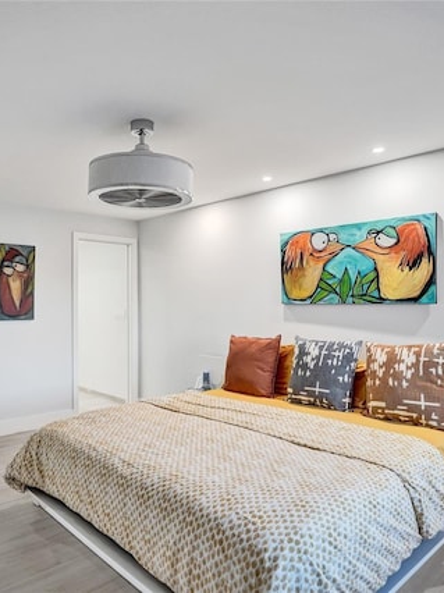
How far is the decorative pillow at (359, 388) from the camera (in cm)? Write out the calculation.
Opposite edges: (361, 361), (358, 408)
Real span ~ 34.1 cm
Span in the image = sqrt((361 - 358)**2 + (408 - 361)**2) = 47 px
Focal length ~ 460 px
Depth = focal length * real span / span in the image = 460 * 34.1 / 47 = 333.7 cm
